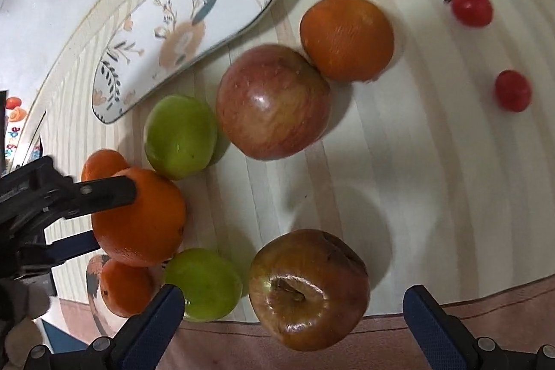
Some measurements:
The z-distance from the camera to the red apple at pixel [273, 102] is five inches.
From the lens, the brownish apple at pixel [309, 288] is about five inches away.
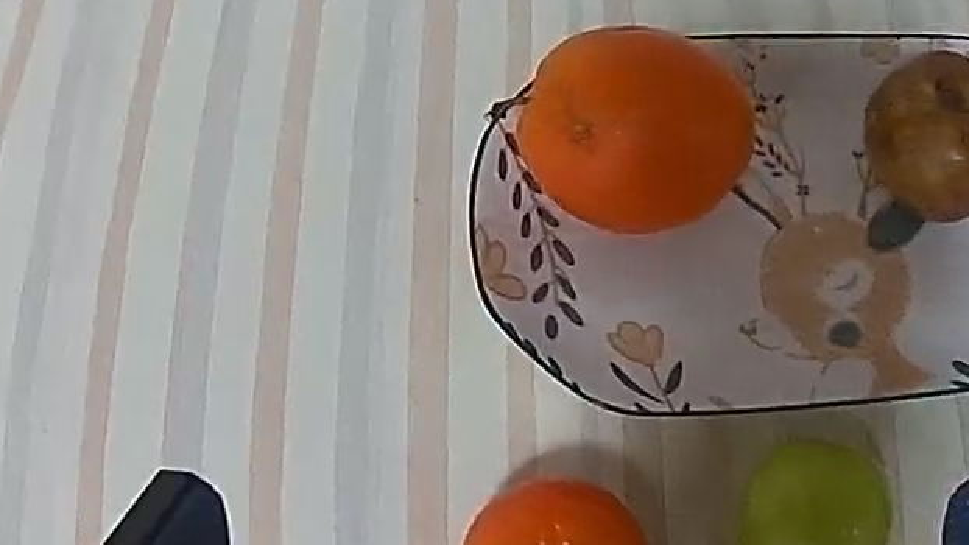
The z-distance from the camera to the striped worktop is fifteen inches.
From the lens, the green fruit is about twelve inches away.
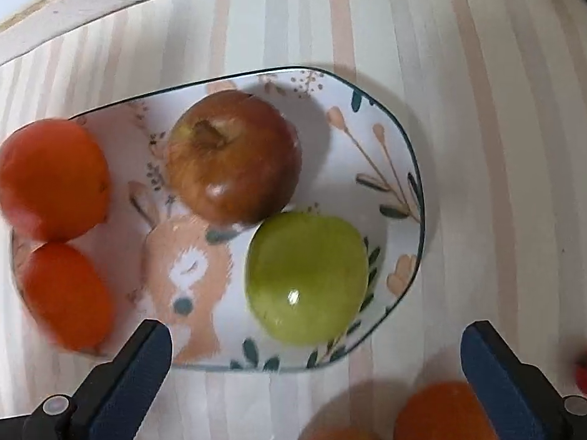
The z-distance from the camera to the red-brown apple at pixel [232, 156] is six inches.
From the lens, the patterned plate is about seven inches away.
